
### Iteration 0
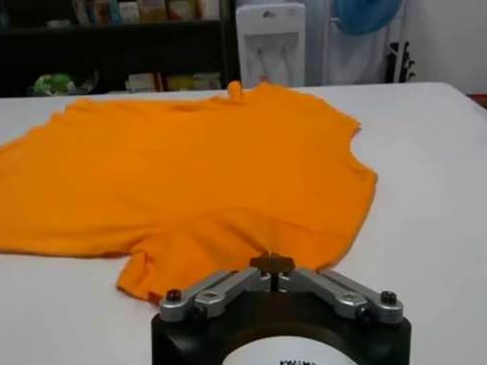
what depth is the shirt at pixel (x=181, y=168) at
42.0 centimeters

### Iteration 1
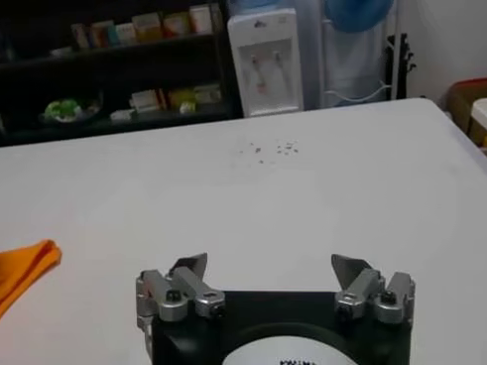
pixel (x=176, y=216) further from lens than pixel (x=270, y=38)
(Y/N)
N
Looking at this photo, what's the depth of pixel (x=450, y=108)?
173.1 centimeters
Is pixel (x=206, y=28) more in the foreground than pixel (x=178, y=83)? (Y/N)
Y
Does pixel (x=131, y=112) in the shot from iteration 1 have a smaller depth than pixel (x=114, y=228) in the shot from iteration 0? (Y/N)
N
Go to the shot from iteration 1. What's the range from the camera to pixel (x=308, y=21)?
167.7 centimeters
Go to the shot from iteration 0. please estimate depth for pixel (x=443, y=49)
168.7 centimeters
